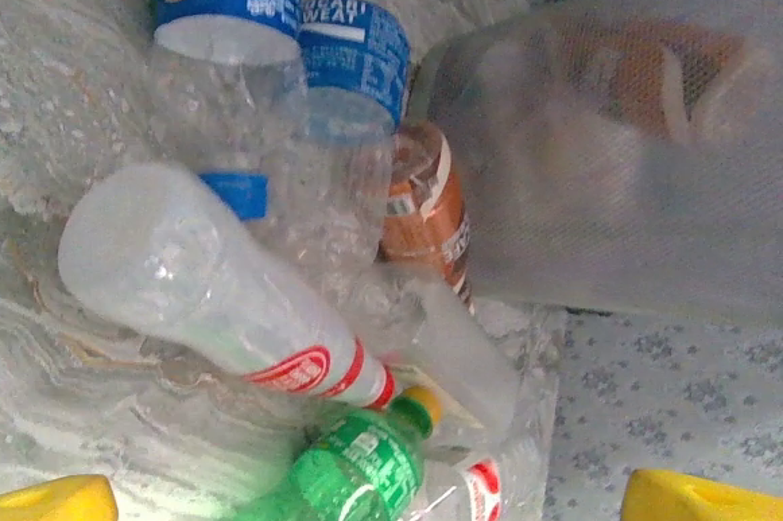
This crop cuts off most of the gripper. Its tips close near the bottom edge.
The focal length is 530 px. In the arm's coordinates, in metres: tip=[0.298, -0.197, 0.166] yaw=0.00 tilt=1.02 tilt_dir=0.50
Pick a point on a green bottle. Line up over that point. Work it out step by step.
Green bottle: pixel (332, 518)
Where the gripper would land: (9, 400)
Error right in the picture ≈ 0.117 m
Error up in the picture ≈ -0.070 m
Picture right, in the arm's axes = (cos(yaw), sin(yaw)) = (cos(0.00), sin(0.00)) = (1.000, 0.000)
Picture up, in the arm's axes = (-sin(yaw), cos(yaw)) = (0.000, 1.000)
Move = error right · picture right + error up · picture up = 0.117 · (1.000, 0.000) + (-0.070) · (0.000, 1.000) = (0.117, -0.070) m
Target = tip + move = (0.298, -0.197) + (0.117, -0.070) = (0.415, -0.267) m
Distance to move = √(0.117² + (-0.070)²) = 0.136 m
Lined up before the move (within 0.02 m)? 0.136 ≥ 0.02, so no
